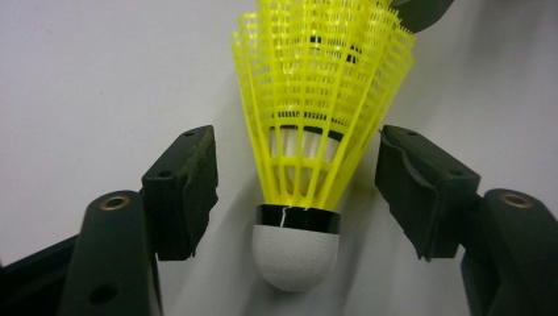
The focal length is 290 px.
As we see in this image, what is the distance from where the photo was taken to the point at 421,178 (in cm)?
7.4

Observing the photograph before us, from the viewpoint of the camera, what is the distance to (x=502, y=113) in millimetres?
118

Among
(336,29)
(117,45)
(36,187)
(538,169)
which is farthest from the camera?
(117,45)

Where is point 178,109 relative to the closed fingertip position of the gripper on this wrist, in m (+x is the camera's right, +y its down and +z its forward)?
(-0.060, -0.026, 0.030)

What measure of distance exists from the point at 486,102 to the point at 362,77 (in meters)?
0.07

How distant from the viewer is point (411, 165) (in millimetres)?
79

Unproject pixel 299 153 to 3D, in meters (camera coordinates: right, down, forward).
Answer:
(0.006, -0.001, 0.082)

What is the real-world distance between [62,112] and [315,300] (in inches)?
6.20

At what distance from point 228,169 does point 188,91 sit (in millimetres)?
52

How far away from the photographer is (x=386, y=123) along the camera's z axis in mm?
123

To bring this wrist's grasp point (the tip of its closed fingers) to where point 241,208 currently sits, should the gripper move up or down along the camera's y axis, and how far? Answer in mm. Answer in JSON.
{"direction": "down", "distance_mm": 18}

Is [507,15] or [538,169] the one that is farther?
[507,15]

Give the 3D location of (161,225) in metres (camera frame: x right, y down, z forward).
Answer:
(-0.029, 0.017, 0.071)

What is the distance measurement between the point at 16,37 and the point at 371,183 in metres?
0.24

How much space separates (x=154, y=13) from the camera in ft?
0.61

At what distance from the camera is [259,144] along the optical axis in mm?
88

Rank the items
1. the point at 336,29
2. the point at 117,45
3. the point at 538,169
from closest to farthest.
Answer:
the point at 336,29 < the point at 538,169 < the point at 117,45

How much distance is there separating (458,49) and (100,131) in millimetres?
180

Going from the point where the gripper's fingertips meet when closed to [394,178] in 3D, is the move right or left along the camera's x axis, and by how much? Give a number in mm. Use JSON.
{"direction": "right", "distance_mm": 25}

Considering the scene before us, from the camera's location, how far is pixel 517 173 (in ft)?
0.35

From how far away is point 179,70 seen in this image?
0.16 metres

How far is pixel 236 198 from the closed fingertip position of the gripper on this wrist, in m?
0.03

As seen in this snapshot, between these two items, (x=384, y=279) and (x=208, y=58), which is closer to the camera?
(x=384, y=279)

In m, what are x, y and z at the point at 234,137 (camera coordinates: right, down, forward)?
(-0.020, -0.009, 0.129)

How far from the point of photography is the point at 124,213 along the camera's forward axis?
65mm

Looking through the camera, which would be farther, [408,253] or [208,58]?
[208,58]

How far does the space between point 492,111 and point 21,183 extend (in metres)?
0.21
